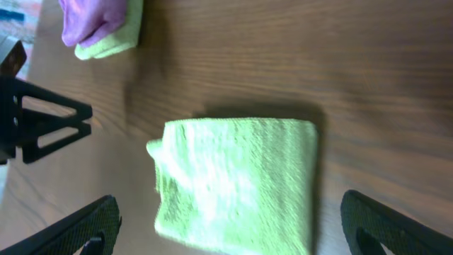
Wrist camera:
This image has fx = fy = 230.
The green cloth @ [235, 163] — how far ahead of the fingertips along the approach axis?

About 0.084 meters

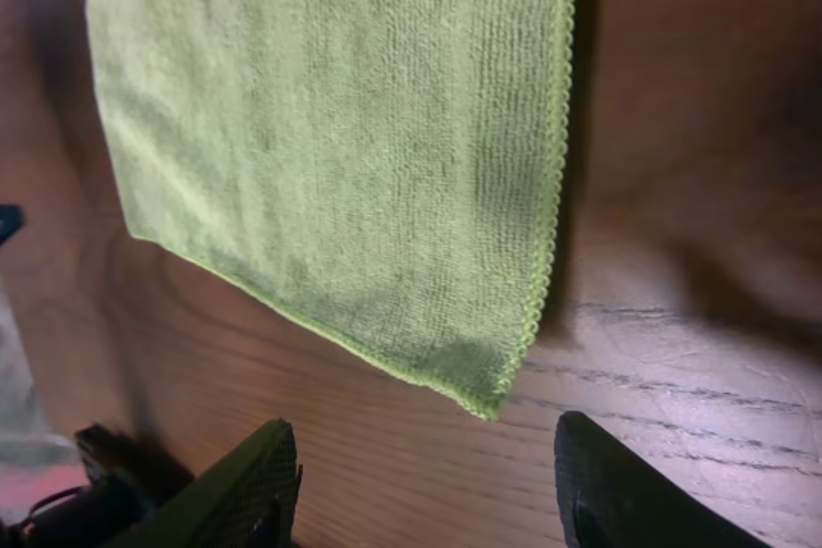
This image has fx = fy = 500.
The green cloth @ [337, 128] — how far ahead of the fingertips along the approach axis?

About 0.104 meters

